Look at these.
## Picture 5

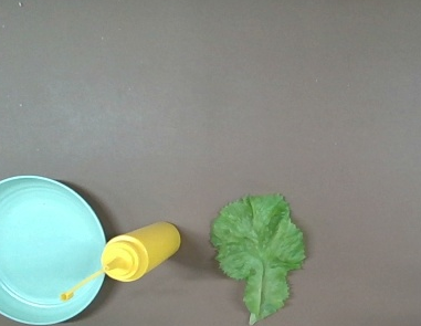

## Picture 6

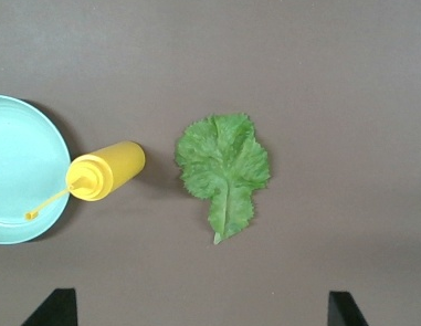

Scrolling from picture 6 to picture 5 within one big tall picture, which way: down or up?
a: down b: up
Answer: b: up
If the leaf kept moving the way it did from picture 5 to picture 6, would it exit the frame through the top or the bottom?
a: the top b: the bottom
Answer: a: the top
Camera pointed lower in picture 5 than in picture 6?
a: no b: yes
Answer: a: no
